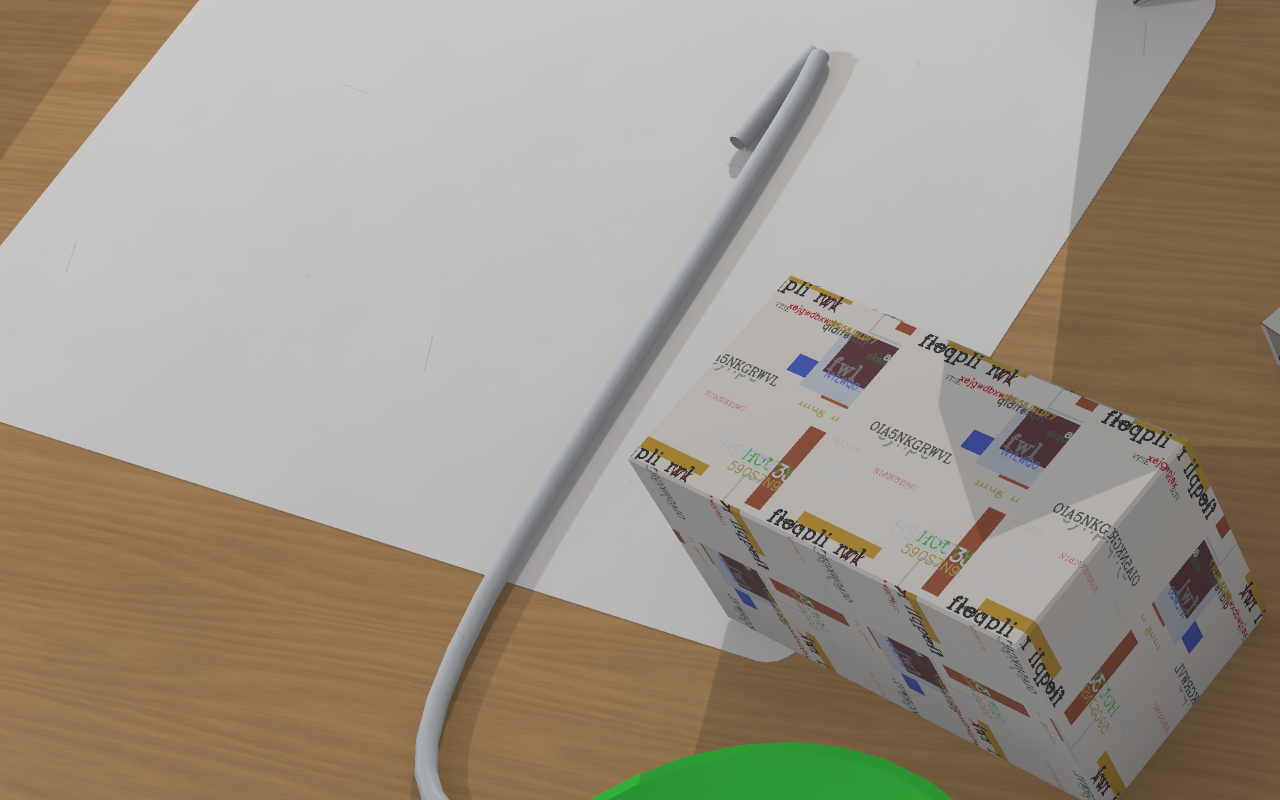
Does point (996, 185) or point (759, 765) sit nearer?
point (759, 765)

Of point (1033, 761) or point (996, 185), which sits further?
point (996, 185)

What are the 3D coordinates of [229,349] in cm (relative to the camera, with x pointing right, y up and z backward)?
(-12.5, 1.5, -108.3)

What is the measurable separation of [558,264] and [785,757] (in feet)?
0.76

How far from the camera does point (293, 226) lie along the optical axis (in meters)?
1.11

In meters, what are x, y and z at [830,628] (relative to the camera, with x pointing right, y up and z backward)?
(0.047, -0.056, -0.877)

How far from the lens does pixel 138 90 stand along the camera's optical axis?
119.0cm

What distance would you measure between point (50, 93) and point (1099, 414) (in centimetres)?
50.1

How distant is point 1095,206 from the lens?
3.195ft

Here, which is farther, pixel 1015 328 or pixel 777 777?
pixel 1015 328

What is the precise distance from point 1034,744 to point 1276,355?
134 mm

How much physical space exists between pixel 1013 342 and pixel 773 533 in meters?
0.13

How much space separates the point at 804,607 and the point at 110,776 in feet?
0.73

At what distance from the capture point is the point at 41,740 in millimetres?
1005

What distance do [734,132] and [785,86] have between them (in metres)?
0.02

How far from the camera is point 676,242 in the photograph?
1033 millimetres

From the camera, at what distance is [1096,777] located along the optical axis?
83.3 cm

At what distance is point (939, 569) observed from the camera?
0.82 meters

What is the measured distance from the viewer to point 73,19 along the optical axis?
4.046 feet

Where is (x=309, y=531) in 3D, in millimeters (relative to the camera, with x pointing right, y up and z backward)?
(-95, -38, -1017)

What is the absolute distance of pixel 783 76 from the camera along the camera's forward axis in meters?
1.05
